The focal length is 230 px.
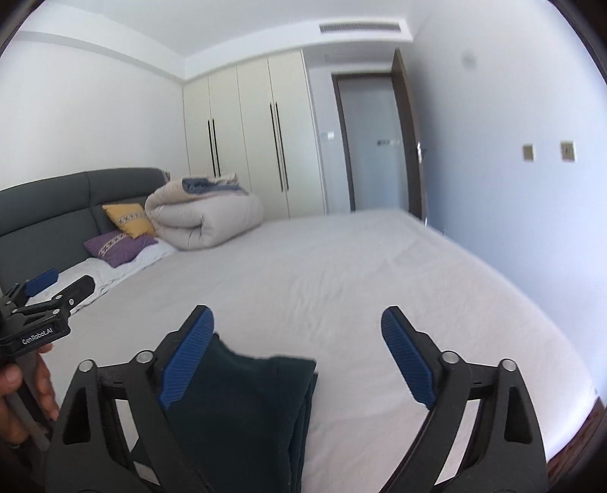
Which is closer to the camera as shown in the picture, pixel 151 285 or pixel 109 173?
pixel 151 285

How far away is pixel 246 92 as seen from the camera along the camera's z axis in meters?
2.351

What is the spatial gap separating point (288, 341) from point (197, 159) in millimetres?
2865

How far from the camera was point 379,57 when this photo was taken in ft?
7.024

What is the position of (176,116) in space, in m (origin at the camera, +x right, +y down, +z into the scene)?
(-1.574, -1.626, 2.392)

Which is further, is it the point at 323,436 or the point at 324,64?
the point at 324,64

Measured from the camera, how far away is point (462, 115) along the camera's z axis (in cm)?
138.5

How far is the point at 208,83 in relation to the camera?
7.743 feet

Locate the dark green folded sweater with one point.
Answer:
[247, 410]

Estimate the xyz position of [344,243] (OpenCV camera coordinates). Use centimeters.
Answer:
(21.4, 0.1, 109.8)

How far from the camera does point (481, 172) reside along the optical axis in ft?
4.378

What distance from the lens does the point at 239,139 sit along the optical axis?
2552mm

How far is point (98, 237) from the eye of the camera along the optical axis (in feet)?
3.445

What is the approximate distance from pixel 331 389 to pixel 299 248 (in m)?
0.814

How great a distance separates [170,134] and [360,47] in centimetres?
250.7

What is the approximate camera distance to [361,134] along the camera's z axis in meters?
3.500

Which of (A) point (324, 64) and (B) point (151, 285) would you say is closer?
(B) point (151, 285)

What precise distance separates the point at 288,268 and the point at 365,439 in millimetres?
707
